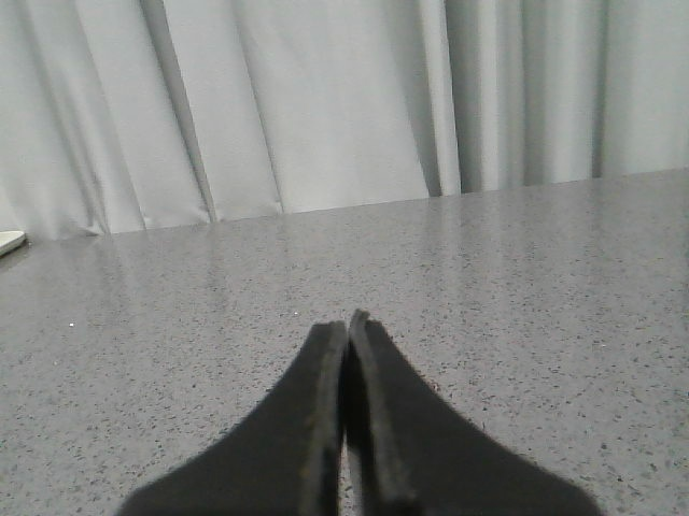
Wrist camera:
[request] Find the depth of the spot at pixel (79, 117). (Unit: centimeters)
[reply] 66.0 centimeters
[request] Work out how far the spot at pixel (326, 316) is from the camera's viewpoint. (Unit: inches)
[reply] 15.4 inches
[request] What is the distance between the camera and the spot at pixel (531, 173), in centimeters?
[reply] 73.3 centimeters
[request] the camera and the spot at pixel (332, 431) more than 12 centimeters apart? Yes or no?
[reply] No
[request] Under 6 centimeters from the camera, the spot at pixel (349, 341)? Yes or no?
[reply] No
